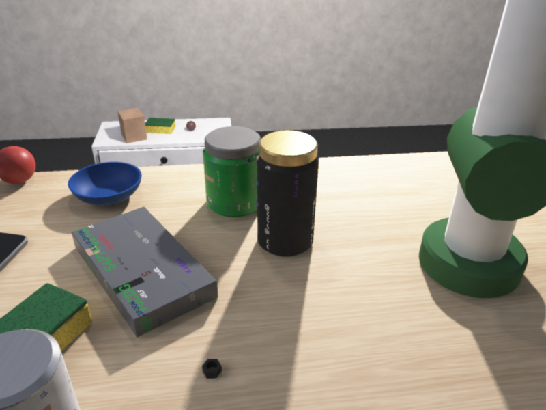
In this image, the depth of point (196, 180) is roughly 77.2 cm.
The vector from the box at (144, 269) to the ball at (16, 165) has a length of 31.2 cm.
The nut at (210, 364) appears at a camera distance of 47.5 cm.
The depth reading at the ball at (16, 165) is 72.2 cm.
